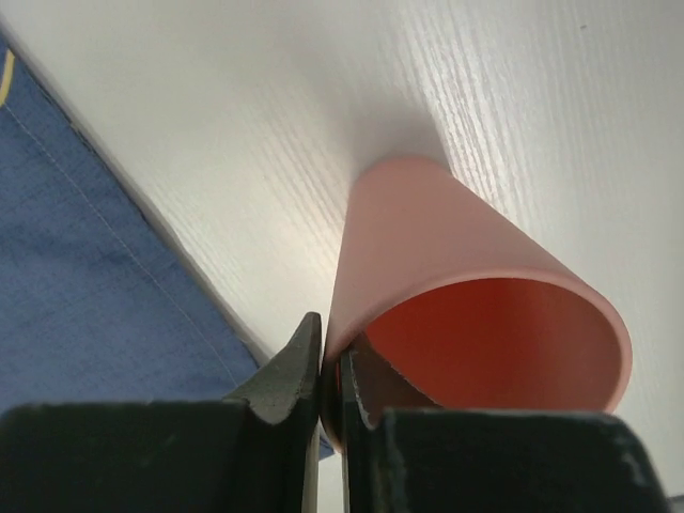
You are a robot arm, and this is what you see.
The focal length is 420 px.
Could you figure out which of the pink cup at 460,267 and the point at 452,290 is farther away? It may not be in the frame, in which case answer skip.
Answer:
the point at 452,290
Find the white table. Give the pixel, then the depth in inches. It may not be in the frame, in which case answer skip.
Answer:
320,106, 8 inches
